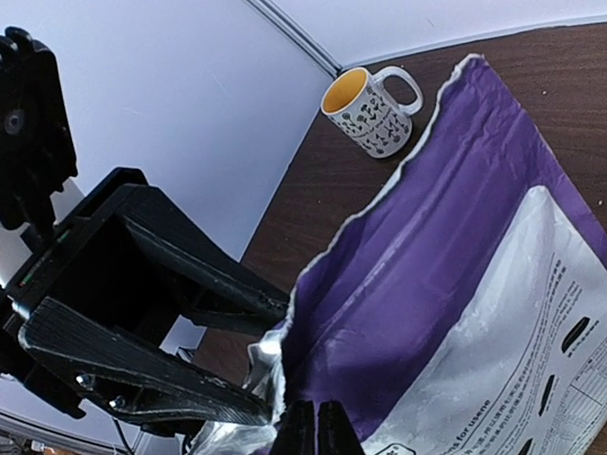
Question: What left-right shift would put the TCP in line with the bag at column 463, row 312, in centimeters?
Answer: 4.7 to the right

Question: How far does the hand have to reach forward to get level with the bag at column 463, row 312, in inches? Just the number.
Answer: 1.1

